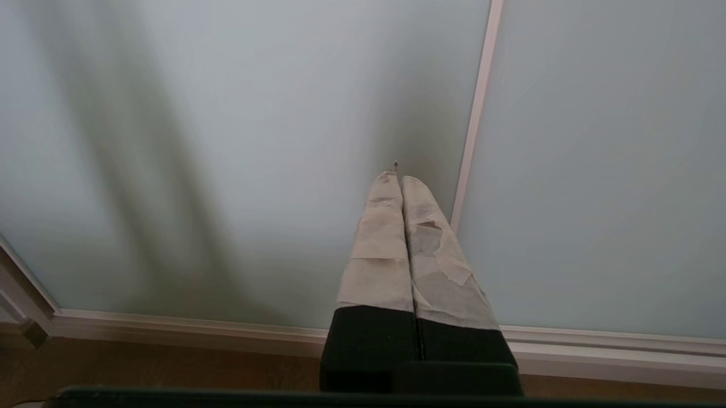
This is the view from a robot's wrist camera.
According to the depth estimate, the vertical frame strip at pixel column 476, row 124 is 44.9 cm from the camera.
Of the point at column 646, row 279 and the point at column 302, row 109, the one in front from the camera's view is the point at column 302, row 109.
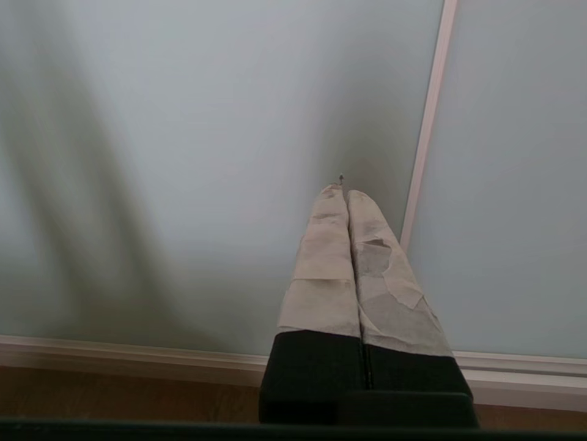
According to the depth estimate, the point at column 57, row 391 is 79.6 cm from the camera.
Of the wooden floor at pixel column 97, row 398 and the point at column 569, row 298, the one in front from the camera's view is the point at column 569, row 298.
